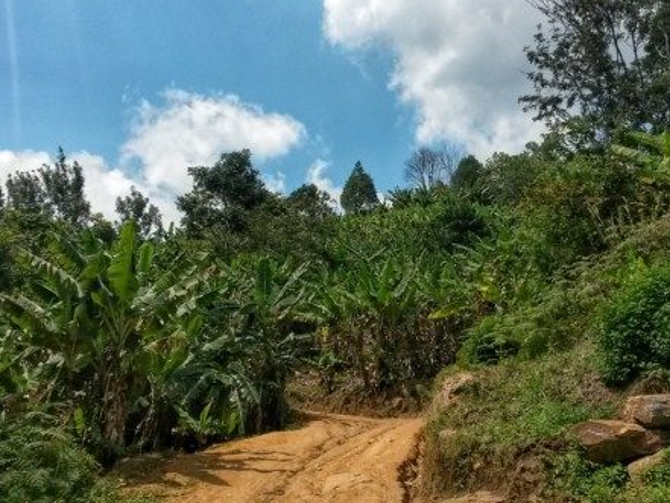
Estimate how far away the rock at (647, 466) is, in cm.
628.5
